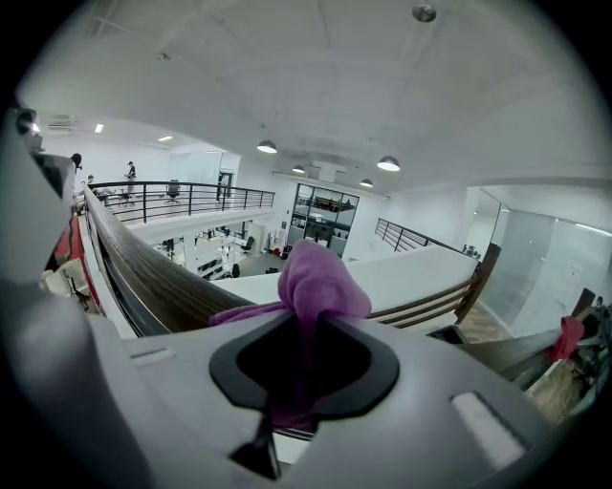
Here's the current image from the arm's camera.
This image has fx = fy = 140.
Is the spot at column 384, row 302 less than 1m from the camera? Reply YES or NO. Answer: NO
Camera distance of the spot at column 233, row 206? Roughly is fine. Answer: 5.3m
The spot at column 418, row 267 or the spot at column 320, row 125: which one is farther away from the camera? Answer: The spot at column 320, row 125
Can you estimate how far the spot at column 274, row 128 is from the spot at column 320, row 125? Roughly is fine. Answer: 1.6m
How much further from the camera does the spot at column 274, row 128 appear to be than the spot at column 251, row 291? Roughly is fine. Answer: 2.0m
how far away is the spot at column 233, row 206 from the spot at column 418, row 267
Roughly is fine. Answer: 6.0m
